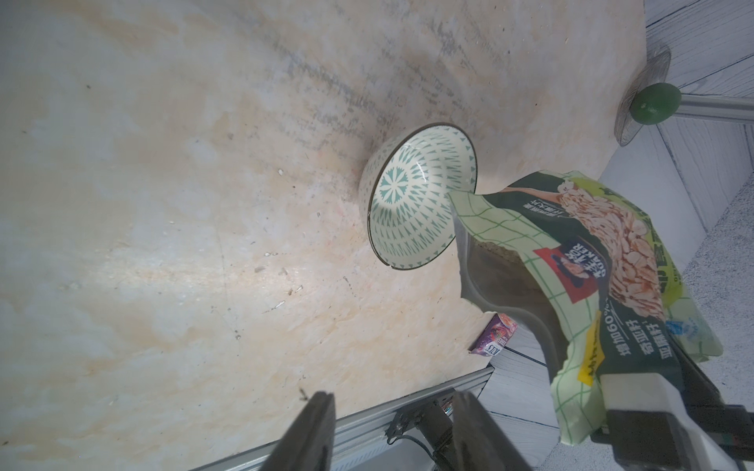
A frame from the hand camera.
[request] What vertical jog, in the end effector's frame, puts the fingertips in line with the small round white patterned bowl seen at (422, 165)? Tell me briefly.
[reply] Move 40 mm up.
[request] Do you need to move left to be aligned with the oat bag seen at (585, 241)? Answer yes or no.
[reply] no
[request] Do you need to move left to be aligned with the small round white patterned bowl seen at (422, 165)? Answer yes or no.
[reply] no
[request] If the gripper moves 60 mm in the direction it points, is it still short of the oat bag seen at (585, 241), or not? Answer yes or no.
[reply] yes
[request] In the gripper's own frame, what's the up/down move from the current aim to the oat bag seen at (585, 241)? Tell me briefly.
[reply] A correction of 14 mm up.
